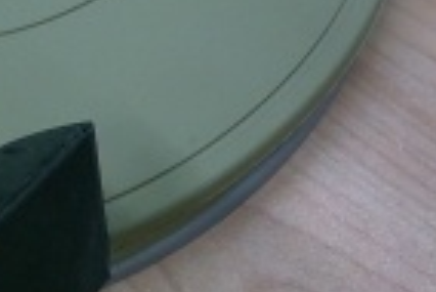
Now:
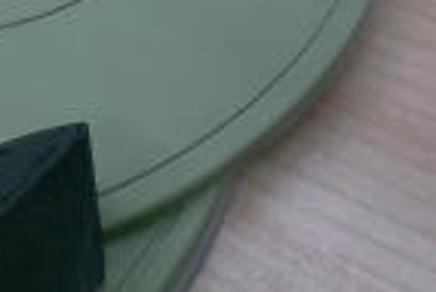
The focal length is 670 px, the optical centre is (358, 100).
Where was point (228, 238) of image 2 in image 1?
[348, 93]
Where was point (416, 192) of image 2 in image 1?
out of view
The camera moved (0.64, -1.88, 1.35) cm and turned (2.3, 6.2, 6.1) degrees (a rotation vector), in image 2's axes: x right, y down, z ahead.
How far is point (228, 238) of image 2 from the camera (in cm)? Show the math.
Match in image 1: (348, 93)
Lens distortion: small
Without the rotation = (348, 93) rotated by (-2.3, -6.2, -6.1) degrees = (276, 125)
Parallax in y = 125 - 238 = -113 px
Pixels from centre = 125 - 100 = 25 px
Depth = (focal length * move down - pixels from centre * move ahead) / parallax = (670 * (-1.88) - 25 * 1.35) / (-113) = (-1259.6 - 33.75) / (-113) = -1293.35 / (-113) = 11.4 cm
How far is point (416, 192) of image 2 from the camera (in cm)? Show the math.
Match in image 1: out of view, so can't triangulate
Depth: about 12.2 cm
